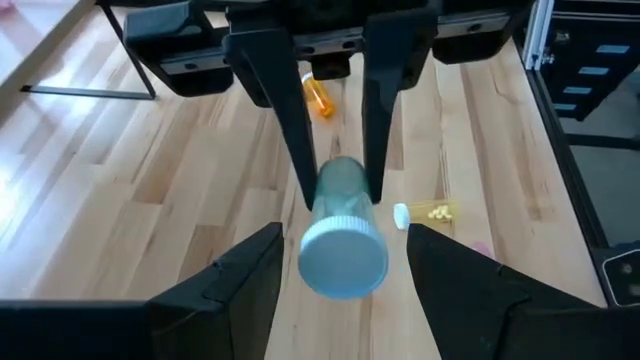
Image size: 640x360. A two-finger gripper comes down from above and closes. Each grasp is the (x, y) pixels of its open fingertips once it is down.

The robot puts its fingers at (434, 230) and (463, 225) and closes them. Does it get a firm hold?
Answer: No

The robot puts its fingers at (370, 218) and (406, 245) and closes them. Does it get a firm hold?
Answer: No

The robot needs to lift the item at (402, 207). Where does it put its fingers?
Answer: [[385, 219], [414, 215]]

